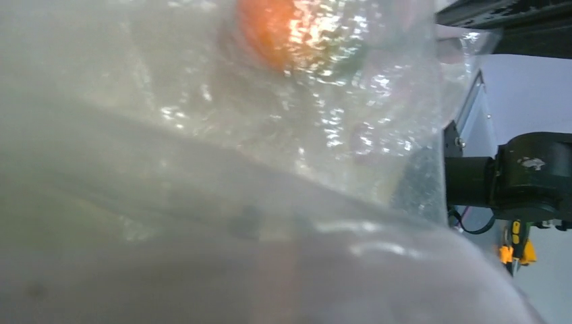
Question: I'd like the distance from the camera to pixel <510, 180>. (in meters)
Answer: 0.302 metres

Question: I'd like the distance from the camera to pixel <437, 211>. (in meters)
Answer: 0.374 metres

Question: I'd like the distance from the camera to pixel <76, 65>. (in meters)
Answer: 0.129 metres

